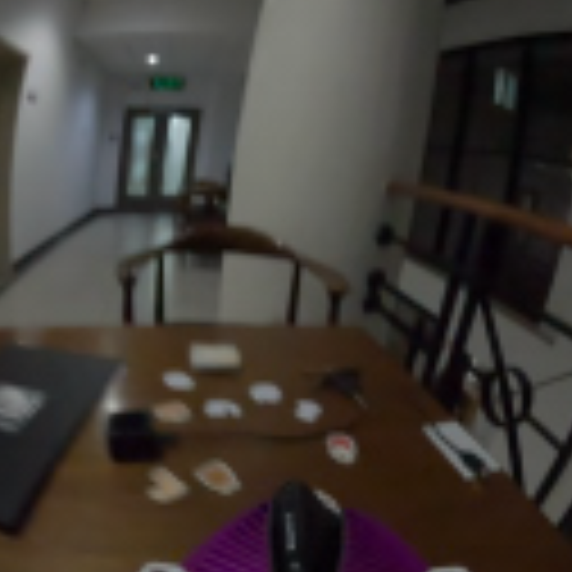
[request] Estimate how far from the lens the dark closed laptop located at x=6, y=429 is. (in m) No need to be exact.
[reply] Close to 0.3 metres.
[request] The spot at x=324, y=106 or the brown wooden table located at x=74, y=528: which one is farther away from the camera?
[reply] The spot at x=324, y=106 is more distant.
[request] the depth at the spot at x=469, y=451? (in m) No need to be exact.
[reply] It's about 0.4 metres away.
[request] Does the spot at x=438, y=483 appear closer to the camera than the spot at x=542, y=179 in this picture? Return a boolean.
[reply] true
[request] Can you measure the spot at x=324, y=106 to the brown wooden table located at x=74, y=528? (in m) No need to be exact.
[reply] Close to 1.5 metres.
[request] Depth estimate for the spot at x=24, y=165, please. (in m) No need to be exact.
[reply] The depth is 3.1 metres.
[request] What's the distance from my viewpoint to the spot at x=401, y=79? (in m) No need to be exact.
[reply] 1.4 metres, roughly.
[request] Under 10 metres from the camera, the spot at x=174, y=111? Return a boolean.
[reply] true
